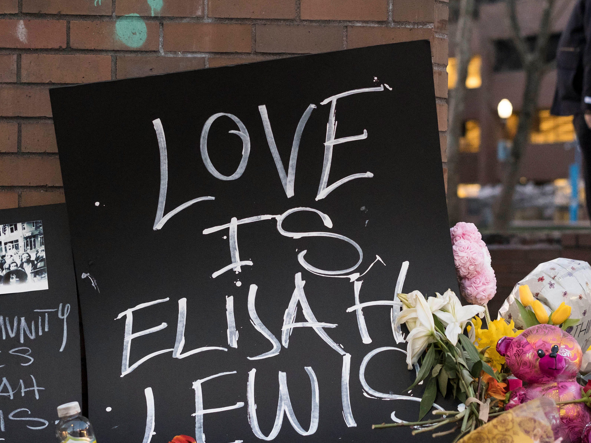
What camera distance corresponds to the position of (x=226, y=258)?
2.05 m

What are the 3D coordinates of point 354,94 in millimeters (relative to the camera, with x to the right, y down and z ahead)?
(183, -392, 2098)

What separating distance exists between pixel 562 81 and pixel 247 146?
252cm

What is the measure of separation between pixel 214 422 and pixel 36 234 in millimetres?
815

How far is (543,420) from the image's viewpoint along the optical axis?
1.55 meters

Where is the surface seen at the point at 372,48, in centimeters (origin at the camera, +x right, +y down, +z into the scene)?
(24, -54, 210)

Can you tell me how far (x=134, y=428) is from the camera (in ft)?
6.27

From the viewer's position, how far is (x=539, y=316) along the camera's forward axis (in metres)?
2.16

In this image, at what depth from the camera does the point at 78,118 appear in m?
2.08

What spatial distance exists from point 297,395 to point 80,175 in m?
0.91

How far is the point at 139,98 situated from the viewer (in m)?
2.09

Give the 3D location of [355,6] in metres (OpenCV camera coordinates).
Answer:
(0.20, -0.72, 2.26)

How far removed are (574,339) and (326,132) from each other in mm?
992

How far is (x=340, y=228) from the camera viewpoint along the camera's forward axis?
2066 mm

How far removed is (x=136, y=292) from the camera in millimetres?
2038

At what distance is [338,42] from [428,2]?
0.33 metres

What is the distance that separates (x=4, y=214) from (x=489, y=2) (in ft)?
104

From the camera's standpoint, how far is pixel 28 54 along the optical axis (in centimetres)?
229
